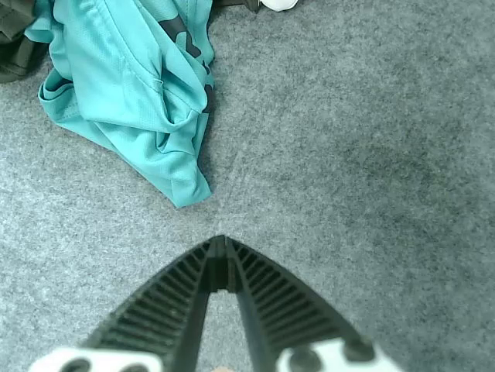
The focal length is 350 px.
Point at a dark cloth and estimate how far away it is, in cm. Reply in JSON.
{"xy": [11, 46], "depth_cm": 25.5}
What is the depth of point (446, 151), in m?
0.264
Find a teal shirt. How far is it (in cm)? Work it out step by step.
Pixel: (132, 86)
Endpoints: (42, 103), (207, 103)
Size in pixels = 207 - 42 = 165 px
Real size: about 12.0 cm
Depth = focal length * real size / size in pixels = 350 * 12.0 / 165 = 25.5 cm
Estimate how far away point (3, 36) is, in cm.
24.7
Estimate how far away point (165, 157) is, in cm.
24.0
